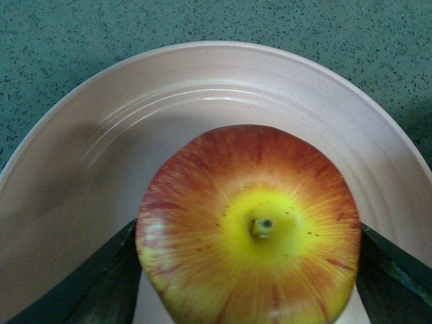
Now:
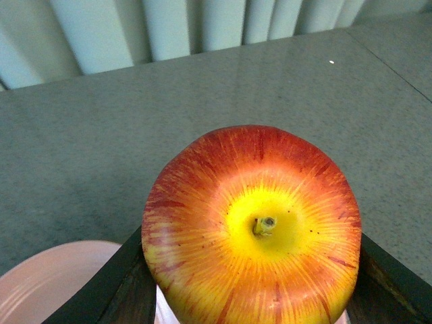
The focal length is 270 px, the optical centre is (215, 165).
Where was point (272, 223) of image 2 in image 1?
moved
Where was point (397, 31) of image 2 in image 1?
out of view
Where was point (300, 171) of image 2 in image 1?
moved
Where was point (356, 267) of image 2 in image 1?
on the gripper
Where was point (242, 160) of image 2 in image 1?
moved
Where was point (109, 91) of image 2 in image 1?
out of view
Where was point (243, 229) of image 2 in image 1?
moved
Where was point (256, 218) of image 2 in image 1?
moved
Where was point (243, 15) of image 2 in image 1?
out of view
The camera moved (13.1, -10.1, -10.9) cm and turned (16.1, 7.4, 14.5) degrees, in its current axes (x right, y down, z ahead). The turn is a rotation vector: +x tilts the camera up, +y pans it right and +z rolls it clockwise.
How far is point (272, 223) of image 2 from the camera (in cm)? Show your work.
In image 1: it moved, so can't triangulate
Depth: about 7.3 cm
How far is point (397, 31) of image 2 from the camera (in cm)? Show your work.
In image 1: out of view, so can't triangulate
Depth: about 61.4 cm
